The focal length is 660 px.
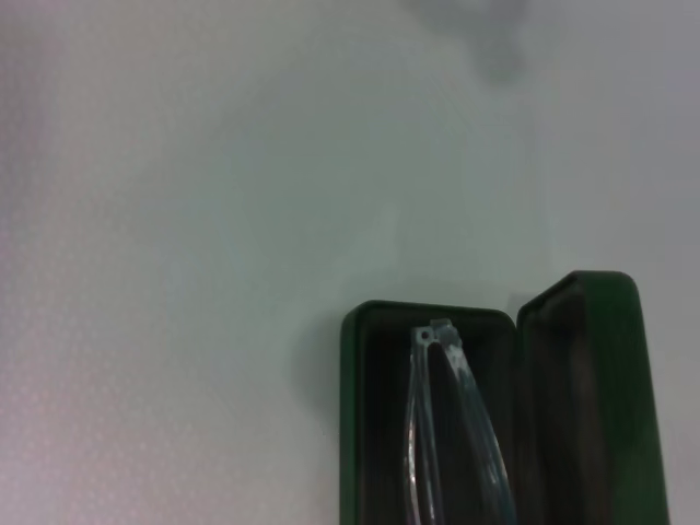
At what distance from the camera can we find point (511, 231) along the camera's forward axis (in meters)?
0.270

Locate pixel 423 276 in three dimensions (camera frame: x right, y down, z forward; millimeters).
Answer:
(25, 5, 249)

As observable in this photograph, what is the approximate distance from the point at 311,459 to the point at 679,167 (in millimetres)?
224

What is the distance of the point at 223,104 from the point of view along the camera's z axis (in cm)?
23.7

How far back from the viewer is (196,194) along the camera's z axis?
0.224 meters

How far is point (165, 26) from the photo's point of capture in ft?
0.776

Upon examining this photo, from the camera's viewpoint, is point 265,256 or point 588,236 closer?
point 265,256

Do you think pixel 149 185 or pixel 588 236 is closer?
pixel 149 185

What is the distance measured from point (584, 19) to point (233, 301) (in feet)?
0.733

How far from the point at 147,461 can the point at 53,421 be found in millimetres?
29

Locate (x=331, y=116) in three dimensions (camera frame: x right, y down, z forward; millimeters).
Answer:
(-10, -56, 253)

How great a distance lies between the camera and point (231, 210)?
22.7 cm

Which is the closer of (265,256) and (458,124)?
(265,256)

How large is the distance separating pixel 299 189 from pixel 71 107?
0.078 metres

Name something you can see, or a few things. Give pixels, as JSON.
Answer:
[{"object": "glasses", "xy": [474, 426]}]

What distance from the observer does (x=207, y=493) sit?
0.200 m

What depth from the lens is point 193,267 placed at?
0.711ft

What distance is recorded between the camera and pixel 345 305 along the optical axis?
0.766 ft
